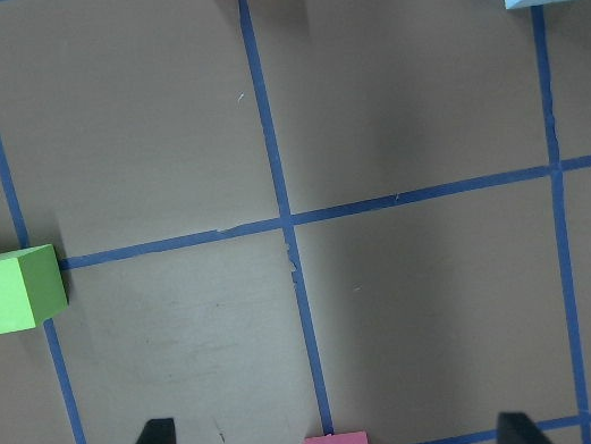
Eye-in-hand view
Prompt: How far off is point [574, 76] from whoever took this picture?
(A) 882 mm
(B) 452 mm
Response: B

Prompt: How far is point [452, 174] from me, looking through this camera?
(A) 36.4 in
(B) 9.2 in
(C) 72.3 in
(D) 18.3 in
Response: D

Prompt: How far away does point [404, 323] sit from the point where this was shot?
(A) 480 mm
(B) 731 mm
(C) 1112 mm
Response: A

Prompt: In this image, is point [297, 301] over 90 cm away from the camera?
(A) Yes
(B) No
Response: B

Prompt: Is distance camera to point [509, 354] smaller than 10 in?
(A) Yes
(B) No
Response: B

